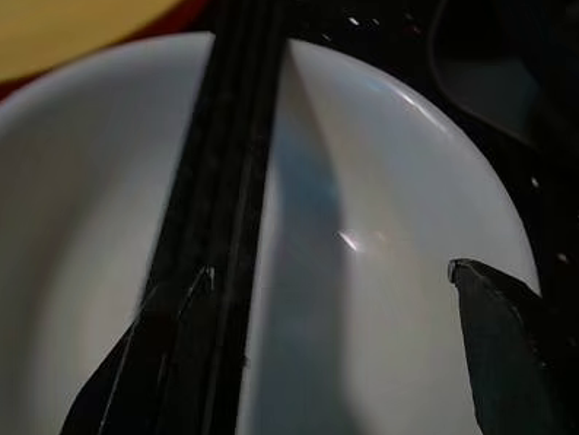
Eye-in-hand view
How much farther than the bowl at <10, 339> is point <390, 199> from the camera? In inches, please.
1.3 inches
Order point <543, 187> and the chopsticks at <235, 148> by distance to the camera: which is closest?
The chopsticks at <235, 148>
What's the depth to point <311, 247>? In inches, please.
7.5 inches
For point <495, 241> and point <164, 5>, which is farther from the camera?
Point <164, 5>
